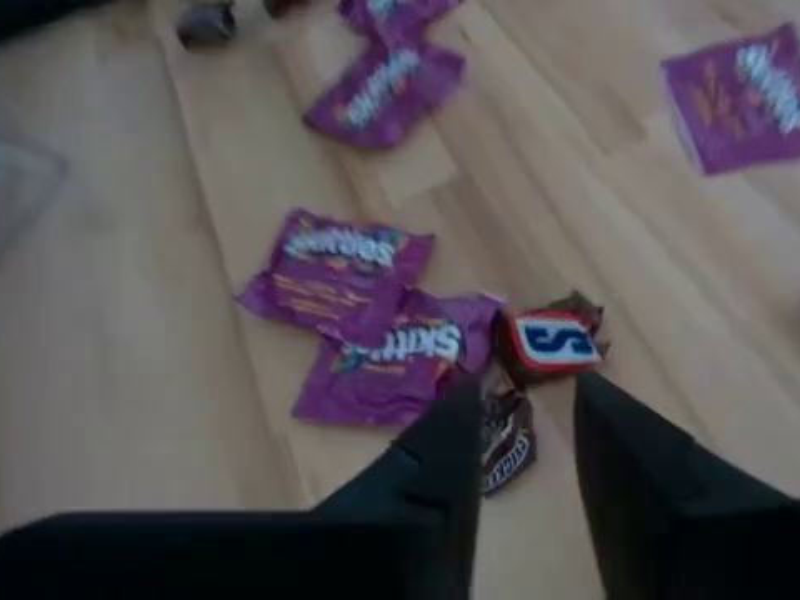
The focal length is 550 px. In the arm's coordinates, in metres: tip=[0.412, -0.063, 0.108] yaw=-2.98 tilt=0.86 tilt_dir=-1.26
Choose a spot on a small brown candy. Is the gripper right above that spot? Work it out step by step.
Small brown candy: at (504, 440)
Where the gripper would land: (541, 490)
Offset right in the image: about -0.012 m
Offset up in the image: about 0.014 m
Image right, in the arm's axes = (cos(yaw), sin(yaw)) = (cos(-2.98), sin(-2.98)) = (-0.987, -0.161)
Image up, in the arm's axes = (-sin(yaw), cos(yaw)) = (0.161, -0.987)
Move = offset right * image right + offset up * image up = -0.012 * (-0.987, -0.161) + 0.014 * (0.161, -0.987) = (0.014, -0.012) m
Goal = tip + move = (0.412, -0.063) + (0.014, -0.012) = (0.426, -0.075) m
Length of the move = sqrt(0.014^2 + (-0.012)^2) = 0.018 m
Lined up (within 0.02 m)? 0.018 < 0.02, so yes
